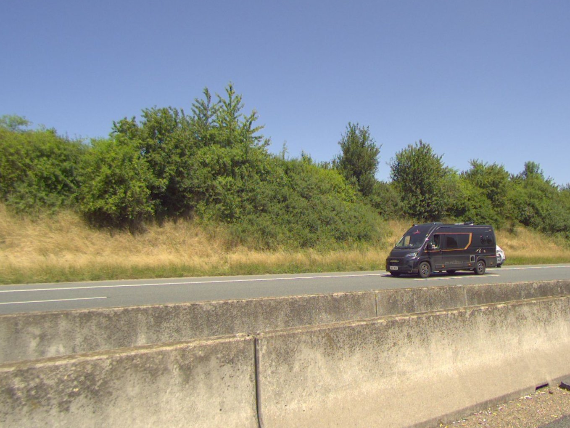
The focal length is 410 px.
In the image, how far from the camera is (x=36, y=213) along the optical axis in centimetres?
2314

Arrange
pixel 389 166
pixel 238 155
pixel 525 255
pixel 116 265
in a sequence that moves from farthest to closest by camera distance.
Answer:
pixel 389 166 > pixel 525 255 > pixel 238 155 > pixel 116 265

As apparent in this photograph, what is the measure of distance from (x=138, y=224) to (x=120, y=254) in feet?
20.0

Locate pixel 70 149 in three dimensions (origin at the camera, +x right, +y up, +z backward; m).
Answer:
(-12.64, 3.65, -25.53)

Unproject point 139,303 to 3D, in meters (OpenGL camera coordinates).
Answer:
(-3.44, -2.04, -10.00)

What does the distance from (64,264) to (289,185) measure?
1620 centimetres

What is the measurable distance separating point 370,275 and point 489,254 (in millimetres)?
7562

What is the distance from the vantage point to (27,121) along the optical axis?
25220 mm

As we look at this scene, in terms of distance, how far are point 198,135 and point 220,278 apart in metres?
15.0

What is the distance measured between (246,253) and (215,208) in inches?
233

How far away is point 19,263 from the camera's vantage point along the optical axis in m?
17.4

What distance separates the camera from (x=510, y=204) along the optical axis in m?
46.5

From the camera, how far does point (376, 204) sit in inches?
1405

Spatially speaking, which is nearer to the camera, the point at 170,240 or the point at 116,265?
the point at 116,265

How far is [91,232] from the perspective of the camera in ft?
76.6

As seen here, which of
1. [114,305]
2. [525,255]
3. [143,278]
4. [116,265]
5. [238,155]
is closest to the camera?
[114,305]

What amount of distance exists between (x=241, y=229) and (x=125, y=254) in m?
7.01

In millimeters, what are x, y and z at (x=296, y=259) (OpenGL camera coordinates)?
(640, -2487, -23268)

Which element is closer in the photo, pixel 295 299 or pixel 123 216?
pixel 295 299

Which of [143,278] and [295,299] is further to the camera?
[143,278]

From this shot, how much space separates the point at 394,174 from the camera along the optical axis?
39520 millimetres

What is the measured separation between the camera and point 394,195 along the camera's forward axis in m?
36.8

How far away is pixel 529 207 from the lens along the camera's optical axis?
4631 centimetres
